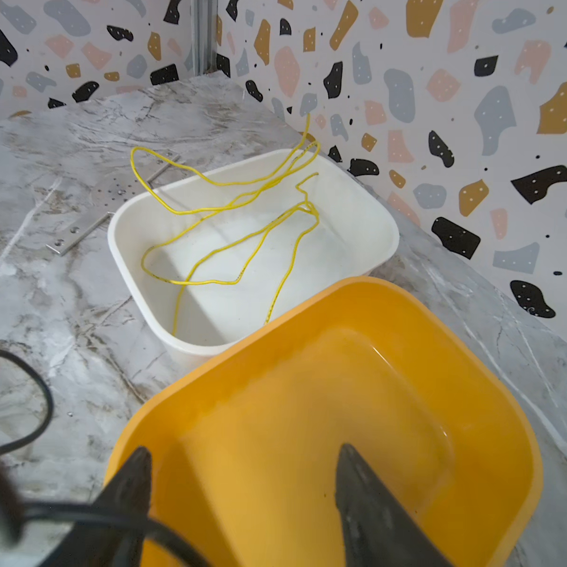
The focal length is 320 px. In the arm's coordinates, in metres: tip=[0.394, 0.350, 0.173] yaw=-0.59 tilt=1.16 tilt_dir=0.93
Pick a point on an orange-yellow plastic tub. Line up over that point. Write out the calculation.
Orange-yellow plastic tub: at (356, 371)
Spot straight below the gripper: (217, 516)
Offset right in the picture ≈ 0.115 m
Offset up in the picture ≈ 0.095 m
Picture right, in the arm's axes = (cos(yaw), sin(yaw)) = (cos(-0.59), sin(-0.59)) = (0.831, -0.556)
Picture up, in the arm's axes = (-sin(yaw), cos(yaw)) = (0.556, 0.831)
Move = offset right × picture right + offset up × picture up = 0.115 × (0.831, -0.556) + 0.095 × (0.556, 0.831) = (0.148, 0.015) m
Goal = tip + move = (0.394, 0.350) + (0.148, 0.015) = (0.542, 0.365) m
Distance to move = √(0.148² + 0.015²) = 0.149 m
Lined up already (within 0.02 m)? 0.149 ≥ 0.02, so no
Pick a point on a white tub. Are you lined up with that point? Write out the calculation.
White tub: at (353, 241)
Spot straight below the gripper: (217, 516)
Offset right in the picture ≈ 0.137 m
Offset up in the picture ≈ 0.229 m
Picture right, in the arm's axes = (cos(yaw), sin(yaw)) = (cos(-0.59), sin(-0.59)) = (0.831, -0.556)
Picture up, in the arm's axes = (-sin(yaw), cos(yaw)) = (0.556, 0.831)
Move = offset right × picture right + offset up × picture up = 0.137 × (0.831, -0.556) + 0.229 × (0.556, 0.831) = (0.241, 0.114) m
Goal = tip + move = (0.394, 0.350) + (0.241, 0.114) = (0.635, 0.464) m
Distance to move = √(0.241² + 0.114²) = 0.267 m
Lined up (within 0.02 m)? 0.267 ≥ 0.02, so no
